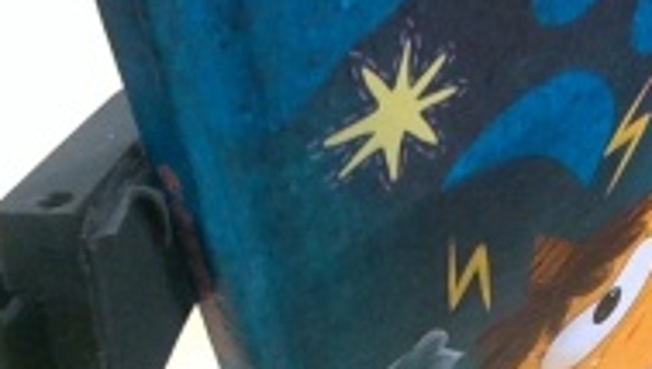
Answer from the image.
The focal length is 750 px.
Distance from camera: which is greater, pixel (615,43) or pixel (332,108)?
Pixel (615,43)
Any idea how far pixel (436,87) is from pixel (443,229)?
0.8 inches
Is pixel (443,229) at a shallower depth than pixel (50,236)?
Nope
